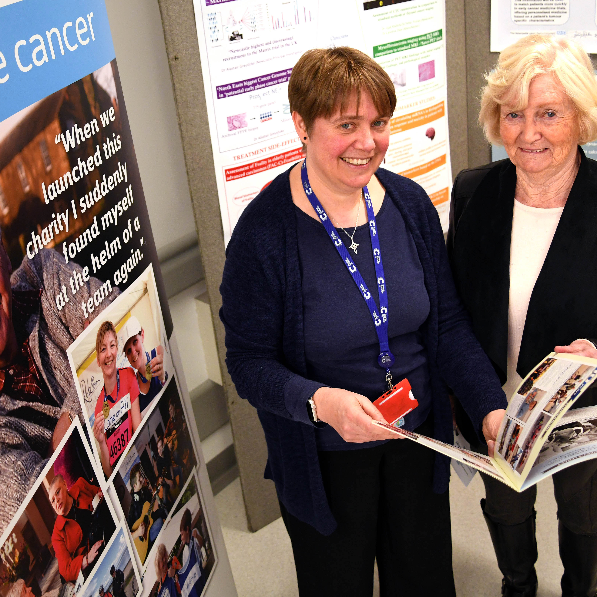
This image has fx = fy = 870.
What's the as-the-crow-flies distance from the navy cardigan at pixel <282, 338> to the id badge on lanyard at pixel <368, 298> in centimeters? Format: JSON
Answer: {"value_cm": 15}
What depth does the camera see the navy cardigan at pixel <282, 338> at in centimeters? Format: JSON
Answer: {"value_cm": 140}
